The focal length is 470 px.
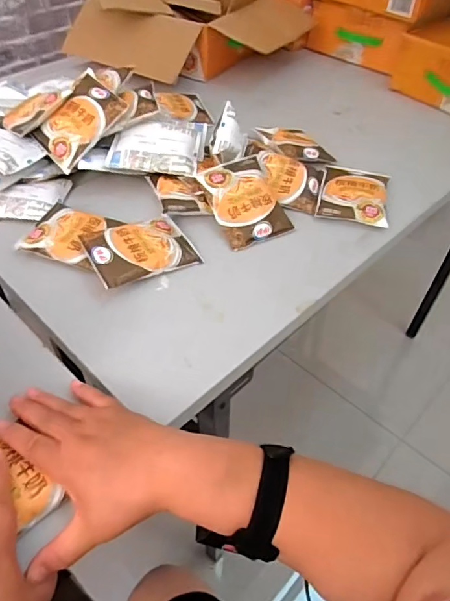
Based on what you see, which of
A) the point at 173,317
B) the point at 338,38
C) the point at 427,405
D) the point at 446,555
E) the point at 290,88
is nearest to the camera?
the point at 446,555

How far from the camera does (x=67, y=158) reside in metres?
0.662

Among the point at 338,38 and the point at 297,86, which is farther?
the point at 338,38

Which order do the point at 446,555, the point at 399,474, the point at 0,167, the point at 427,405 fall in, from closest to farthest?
the point at 446,555
the point at 0,167
the point at 399,474
the point at 427,405

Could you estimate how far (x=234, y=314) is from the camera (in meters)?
0.558

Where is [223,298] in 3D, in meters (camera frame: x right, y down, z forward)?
(-0.002, -0.003, 0.573)

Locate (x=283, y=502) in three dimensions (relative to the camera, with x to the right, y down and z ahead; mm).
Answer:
(42, 147, 344)

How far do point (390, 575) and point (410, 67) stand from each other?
946 millimetres

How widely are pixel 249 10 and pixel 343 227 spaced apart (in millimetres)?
585

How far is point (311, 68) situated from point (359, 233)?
1.975 feet

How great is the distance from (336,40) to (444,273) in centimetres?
70.7

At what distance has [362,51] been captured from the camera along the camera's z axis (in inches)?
42.74

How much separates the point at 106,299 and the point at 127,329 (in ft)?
0.179

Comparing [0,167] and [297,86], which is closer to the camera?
[0,167]

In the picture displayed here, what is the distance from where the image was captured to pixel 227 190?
64.3 cm

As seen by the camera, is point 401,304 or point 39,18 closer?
point 39,18

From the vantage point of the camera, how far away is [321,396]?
1.388 m

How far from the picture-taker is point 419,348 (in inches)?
61.53

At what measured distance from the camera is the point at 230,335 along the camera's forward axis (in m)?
0.533

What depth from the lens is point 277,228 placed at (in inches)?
25.44

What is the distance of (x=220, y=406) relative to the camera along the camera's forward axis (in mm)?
575

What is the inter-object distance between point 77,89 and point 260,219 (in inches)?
13.29

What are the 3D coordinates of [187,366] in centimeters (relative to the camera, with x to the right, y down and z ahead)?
(-3.9, 7.0, 49.9)
